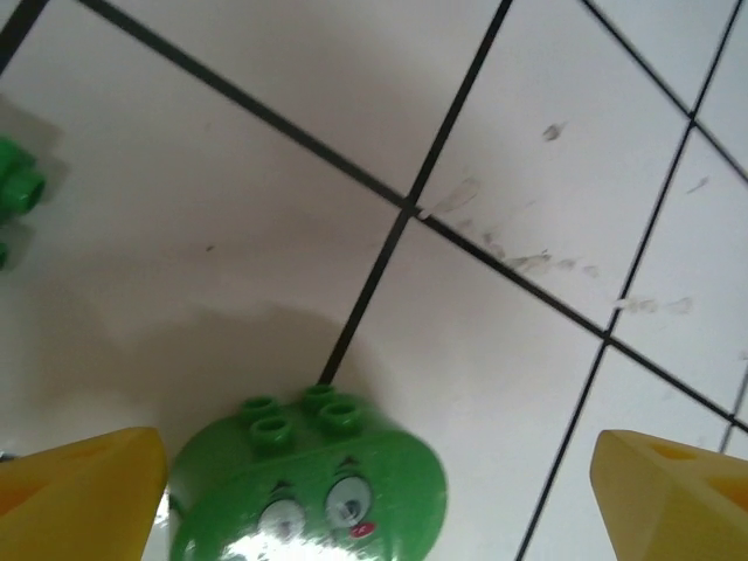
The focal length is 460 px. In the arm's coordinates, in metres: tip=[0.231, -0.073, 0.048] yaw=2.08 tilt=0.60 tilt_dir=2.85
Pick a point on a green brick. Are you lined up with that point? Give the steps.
Green brick: at (310, 484)
Where the gripper would land if lowered straight down: (364, 439)
Gap right in the picture ≈ -0.012 m
Gap up in the picture ≈ -0.006 m
Picture right, in the arm's axes = (cos(yaw), sin(yaw)) = (cos(2.08), sin(2.08)) = (-0.487, 0.873)
Picture up, in the arm's axes = (-sin(yaw), cos(yaw)) = (-0.873, -0.487)
Move = gap right × picture right + gap up × picture up = -0.012 × (-0.487, 0.873) + (-0.006) × (-0.873, -0.487) = (0.011, -0.008) m
Target = tip + move = (0.231, -0.073) + (0.011, -0.008) = (0.242, -0.081) m
Length of the move = √(0.011² + (-0.008)²) = 0.014 m
Lined up (within 0.02 m)? 0.014 < 0.02, so yes
